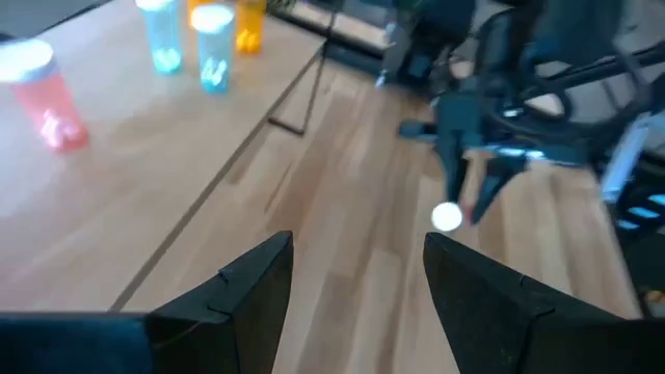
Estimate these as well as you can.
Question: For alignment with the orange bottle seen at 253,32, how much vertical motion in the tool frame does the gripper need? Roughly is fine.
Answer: Looks like 87 mm up.

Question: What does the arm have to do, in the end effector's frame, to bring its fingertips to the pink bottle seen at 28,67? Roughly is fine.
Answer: It's 169 mm left, 56 mm up and 87 mm forward in the gripper's frame.

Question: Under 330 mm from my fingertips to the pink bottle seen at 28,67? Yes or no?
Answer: yes

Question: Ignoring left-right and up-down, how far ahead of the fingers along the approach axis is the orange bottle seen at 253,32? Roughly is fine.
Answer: That'd be 251 mm.

